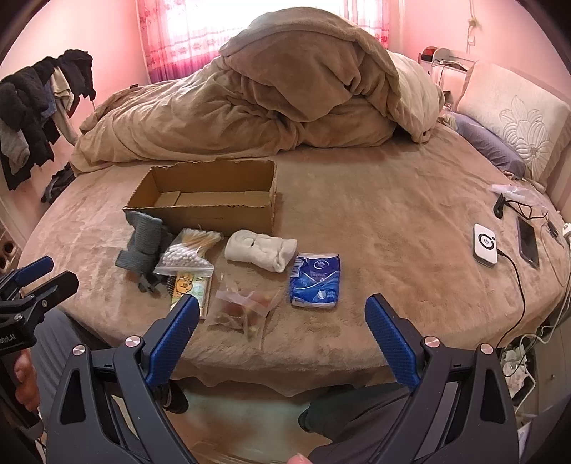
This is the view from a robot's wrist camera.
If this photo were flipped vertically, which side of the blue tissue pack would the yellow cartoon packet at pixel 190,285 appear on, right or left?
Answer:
Left.
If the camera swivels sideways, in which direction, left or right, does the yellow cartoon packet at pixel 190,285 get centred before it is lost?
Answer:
Left.
